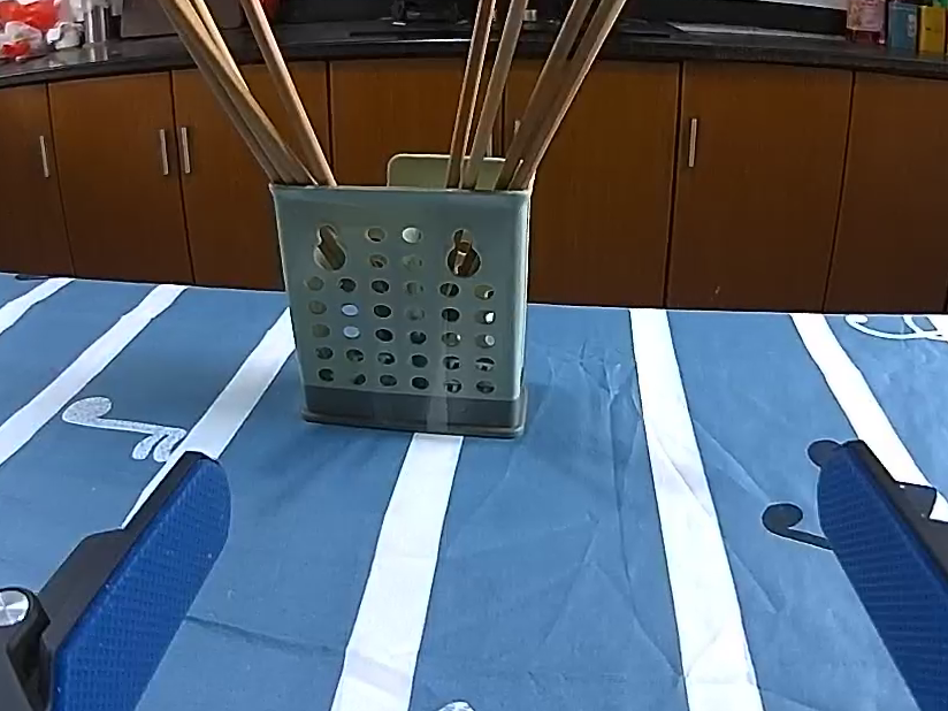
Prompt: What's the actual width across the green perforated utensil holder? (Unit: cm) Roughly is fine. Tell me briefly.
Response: 13 centimetres, roughly.

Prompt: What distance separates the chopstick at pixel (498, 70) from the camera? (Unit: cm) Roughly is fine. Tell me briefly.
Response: The depth is 29 centimetres.

